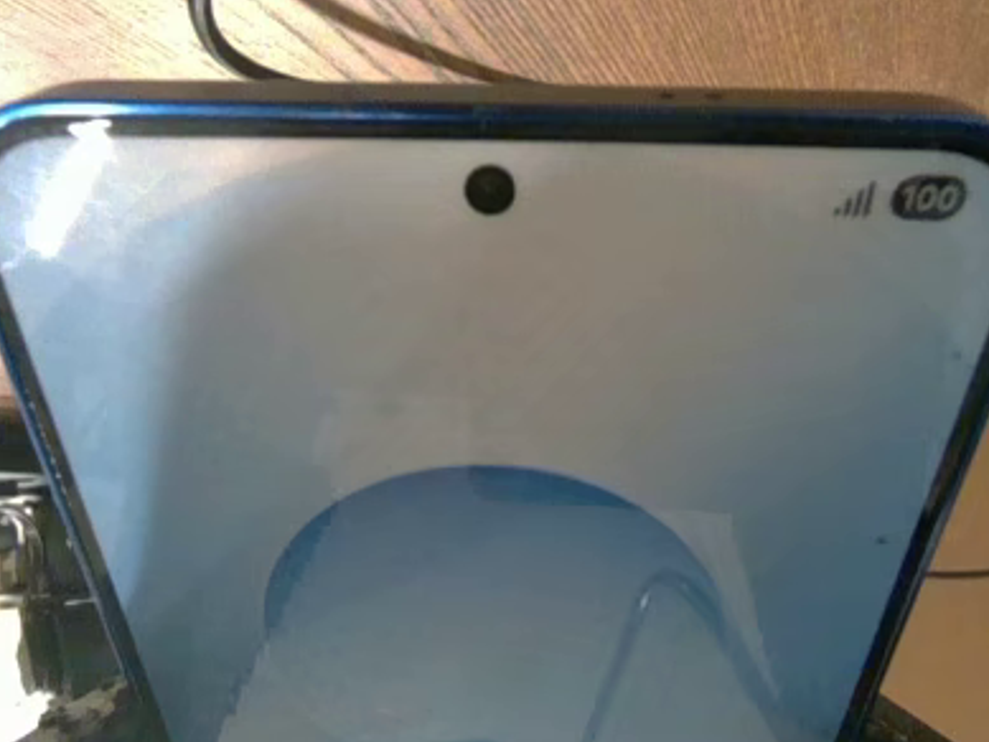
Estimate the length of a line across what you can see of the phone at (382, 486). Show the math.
True size ≈ 7.7 cm
Opposite edges: (55, 485), (958, 490)
Size in the image = √((958 - 55)² + (490 - 485)²) = 903 px
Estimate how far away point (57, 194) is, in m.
0.058
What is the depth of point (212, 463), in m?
0.070
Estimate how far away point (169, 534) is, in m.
0.074
